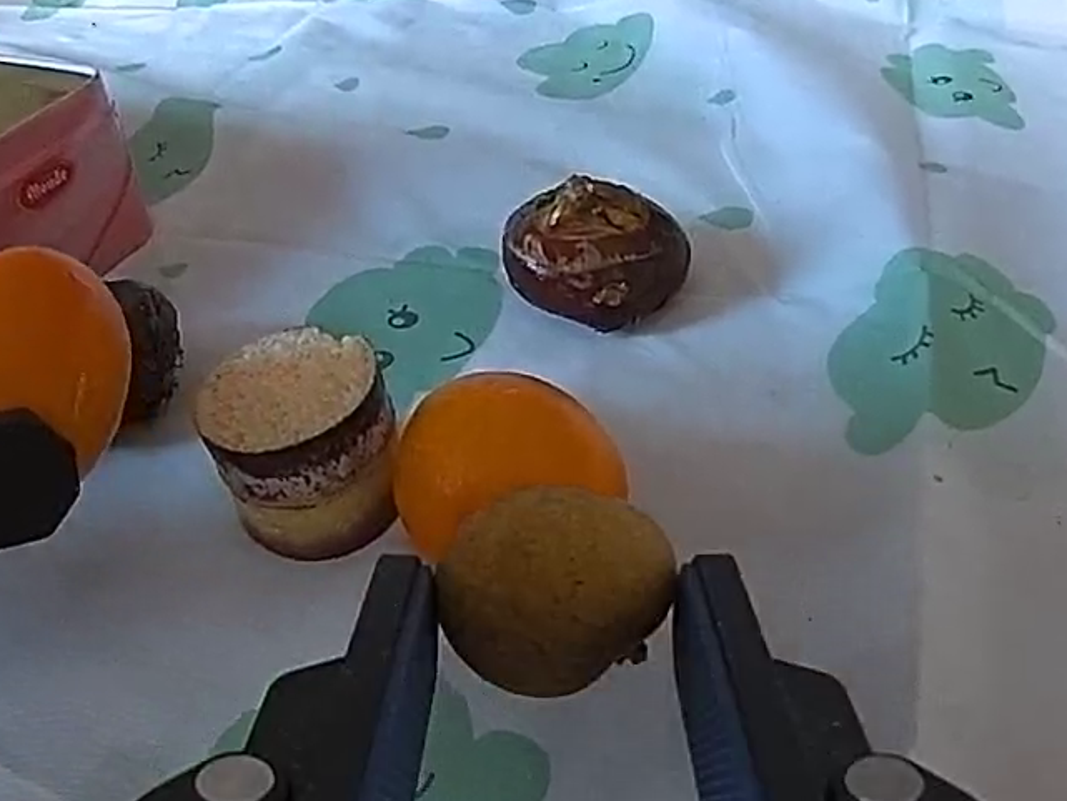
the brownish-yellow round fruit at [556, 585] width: 0.028 m
